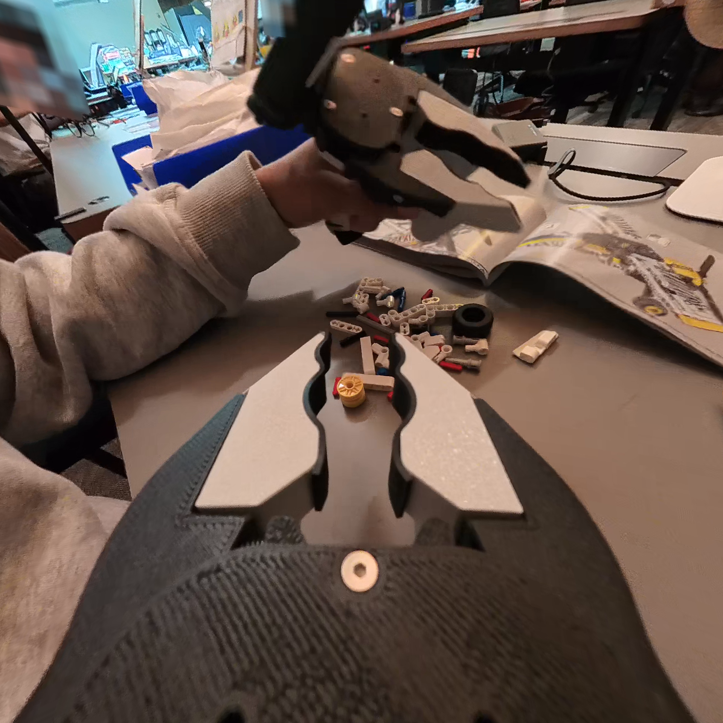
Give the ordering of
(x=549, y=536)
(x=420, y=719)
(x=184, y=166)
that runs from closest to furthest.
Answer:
(x=420, y=719) < (x=549, y=536) < (x=184, y=166)

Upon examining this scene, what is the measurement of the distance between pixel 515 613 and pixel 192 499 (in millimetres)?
62

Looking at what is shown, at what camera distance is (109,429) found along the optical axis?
0.28m

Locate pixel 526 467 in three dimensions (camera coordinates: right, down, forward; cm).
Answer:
(3.9, 2.5, 7.2)

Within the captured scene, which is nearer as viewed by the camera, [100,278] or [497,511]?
[497,511]

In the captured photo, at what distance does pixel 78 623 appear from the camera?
47mm

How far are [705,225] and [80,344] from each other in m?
0.55

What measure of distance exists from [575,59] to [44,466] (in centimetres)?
204.0

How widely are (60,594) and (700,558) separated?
0.29 meters

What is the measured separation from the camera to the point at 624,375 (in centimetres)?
19.4

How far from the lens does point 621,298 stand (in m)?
0.21

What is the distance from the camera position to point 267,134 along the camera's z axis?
386mm

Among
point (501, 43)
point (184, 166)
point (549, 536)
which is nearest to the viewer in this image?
point (549, 536)

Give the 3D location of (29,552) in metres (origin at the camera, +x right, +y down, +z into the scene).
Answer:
(-0.164, 0.095, 0.150)

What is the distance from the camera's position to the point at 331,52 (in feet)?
0.49

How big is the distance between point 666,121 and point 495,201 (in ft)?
6.48

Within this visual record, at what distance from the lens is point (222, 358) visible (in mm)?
263

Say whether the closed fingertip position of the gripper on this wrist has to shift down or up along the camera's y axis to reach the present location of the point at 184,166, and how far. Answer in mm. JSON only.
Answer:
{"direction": "up", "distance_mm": 208}

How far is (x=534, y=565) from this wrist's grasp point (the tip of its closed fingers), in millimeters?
115

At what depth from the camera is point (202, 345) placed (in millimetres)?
278

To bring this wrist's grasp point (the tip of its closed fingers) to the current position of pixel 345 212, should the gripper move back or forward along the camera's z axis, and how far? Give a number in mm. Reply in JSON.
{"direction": "forward", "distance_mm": 81}

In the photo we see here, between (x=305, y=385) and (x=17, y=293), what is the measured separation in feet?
0.87

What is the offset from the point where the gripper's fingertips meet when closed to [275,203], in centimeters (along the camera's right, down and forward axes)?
(-6.5, -10.6, 7.9)

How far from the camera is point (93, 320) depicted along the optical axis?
0.22 metres

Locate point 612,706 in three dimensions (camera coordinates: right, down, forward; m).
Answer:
(0.031, 0.043, 0.038)

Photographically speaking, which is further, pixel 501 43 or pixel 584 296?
pixel 501 43

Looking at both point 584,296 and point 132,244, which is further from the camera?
point 584,296
